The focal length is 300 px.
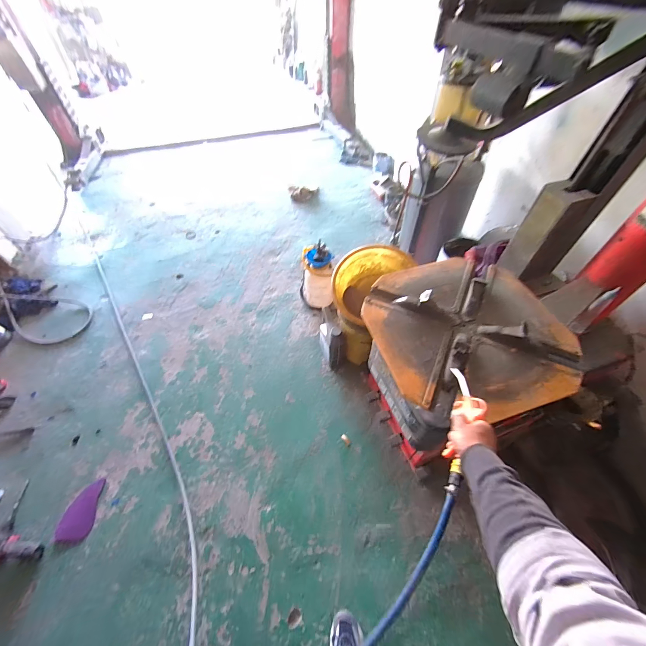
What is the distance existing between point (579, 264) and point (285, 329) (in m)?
1.490

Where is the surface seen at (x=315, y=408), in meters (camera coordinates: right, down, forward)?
(-0.039, 0.419, 1.474)

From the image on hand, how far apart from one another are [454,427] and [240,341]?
138.1 centimetres

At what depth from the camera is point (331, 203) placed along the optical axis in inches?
105.83

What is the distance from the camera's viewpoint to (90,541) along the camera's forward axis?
46.41 inches

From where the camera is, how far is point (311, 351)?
167.8cm

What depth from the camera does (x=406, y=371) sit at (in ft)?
2.686

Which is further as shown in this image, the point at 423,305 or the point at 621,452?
the point at 621,452

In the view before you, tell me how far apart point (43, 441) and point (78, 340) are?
594 millimetres

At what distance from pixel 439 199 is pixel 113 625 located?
2294mm

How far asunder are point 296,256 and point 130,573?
1.892 meters

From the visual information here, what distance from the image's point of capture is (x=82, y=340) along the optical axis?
1.762 meters

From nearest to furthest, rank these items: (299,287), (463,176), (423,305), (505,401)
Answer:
1. (505,401)
2. (423,305)
3. (463,176)
4. (299,287)

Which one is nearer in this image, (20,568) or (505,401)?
(505,401)

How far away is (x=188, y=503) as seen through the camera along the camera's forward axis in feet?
4.015

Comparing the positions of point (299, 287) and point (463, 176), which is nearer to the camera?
point (463, 176)

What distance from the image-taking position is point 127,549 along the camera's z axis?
1154 millimetres

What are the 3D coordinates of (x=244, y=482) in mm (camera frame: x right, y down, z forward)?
(-339, 690, 1291)

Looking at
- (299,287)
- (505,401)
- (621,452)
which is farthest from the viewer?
(299,287)

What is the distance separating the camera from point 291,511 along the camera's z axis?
1210mm

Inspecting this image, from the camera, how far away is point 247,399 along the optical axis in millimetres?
1523

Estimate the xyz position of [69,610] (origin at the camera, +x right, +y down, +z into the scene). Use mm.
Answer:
(-894, 1010, 1053)

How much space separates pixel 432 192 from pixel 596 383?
1139 mm
